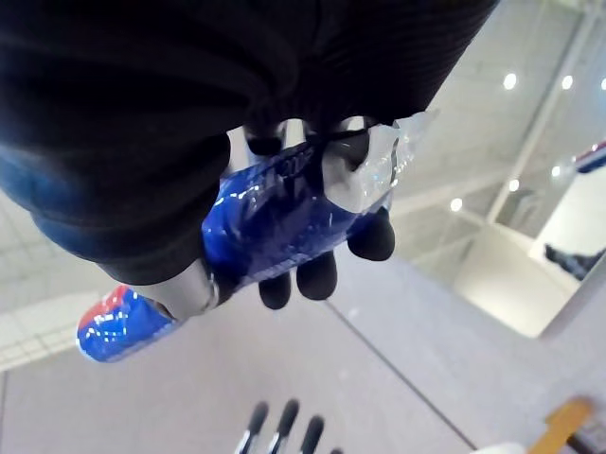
> What's the depth to the tube at (276, 221)?
A: 9.8 cm
B: 19.3 cm
A
> Please determine how far apart pixel (233, 379) and pixel (240, 222) are.
A: 66.6 cm
B: 38.2 cm
A
> Find the distance between pixel (361, 401) and the camera.
A: 59.4 cm
B: 15.0 cm
C: 29.8 cm
A
